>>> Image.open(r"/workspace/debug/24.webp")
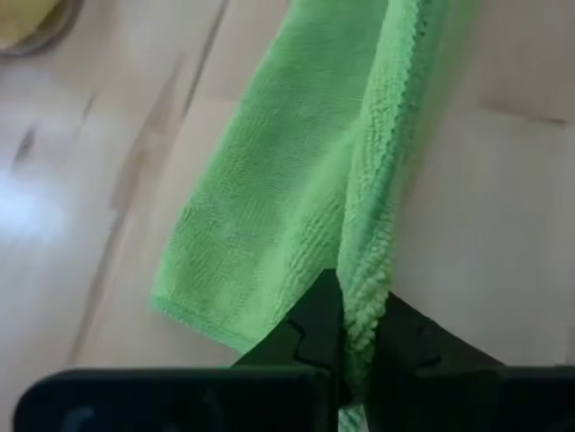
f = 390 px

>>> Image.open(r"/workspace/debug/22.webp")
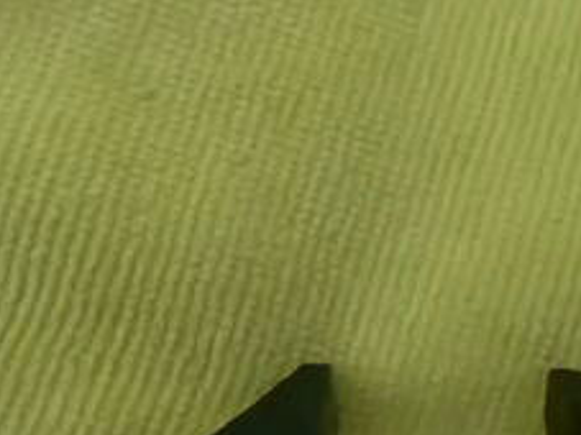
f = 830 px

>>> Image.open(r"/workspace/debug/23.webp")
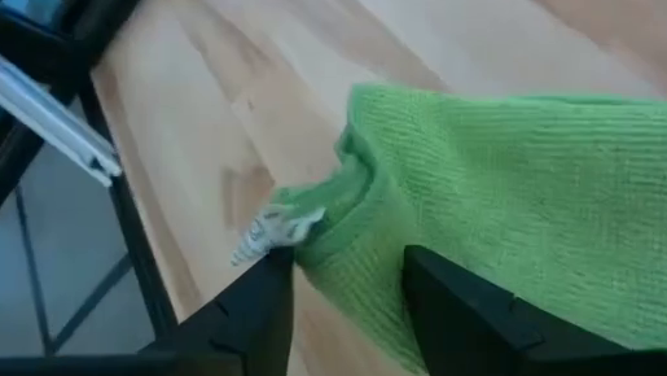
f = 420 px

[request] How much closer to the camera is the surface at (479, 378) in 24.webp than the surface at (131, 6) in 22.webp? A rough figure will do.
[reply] 8 centimeters
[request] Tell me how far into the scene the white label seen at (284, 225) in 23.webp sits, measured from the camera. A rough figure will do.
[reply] Around 10 centimeters
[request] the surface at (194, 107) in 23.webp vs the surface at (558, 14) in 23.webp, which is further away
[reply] The surface at (194, 107) in 23.webp
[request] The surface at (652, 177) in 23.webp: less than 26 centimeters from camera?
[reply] Yes
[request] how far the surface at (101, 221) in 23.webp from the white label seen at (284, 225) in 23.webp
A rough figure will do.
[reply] Around 24 centimeters
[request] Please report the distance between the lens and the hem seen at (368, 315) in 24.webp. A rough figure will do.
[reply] Around 8 centimeters
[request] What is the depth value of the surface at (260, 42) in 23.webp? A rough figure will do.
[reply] Around 24 centimeters
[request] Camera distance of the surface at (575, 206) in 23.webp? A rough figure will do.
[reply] Around 13 centimeters
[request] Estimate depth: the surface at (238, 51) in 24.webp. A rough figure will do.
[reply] Around 19 centimeters
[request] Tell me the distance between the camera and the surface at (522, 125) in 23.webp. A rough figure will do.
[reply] Around 14 centimeters
